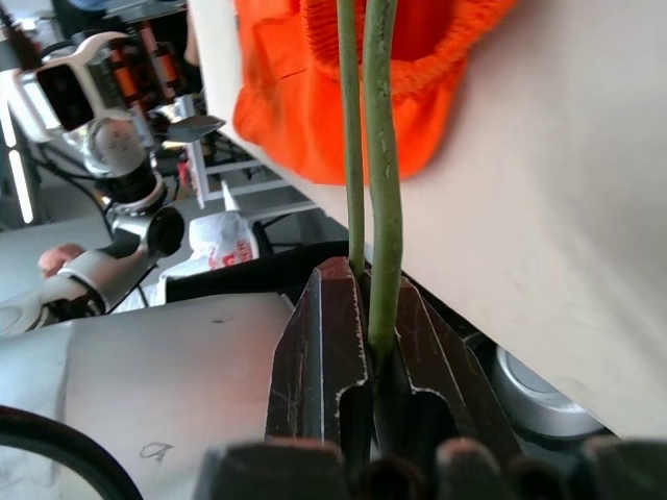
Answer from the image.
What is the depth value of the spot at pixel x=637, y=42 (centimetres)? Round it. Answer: About 11 cm.
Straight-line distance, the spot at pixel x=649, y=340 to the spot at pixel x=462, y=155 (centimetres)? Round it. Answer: 10 cm
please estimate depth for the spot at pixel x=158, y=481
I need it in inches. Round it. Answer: Its depth is about 9 in.
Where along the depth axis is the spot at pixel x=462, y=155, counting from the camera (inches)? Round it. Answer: Roughly 7 in from the viewpoint.
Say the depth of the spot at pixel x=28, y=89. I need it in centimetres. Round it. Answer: It's roughly 25 cm from the lens.
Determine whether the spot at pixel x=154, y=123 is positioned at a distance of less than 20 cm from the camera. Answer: no
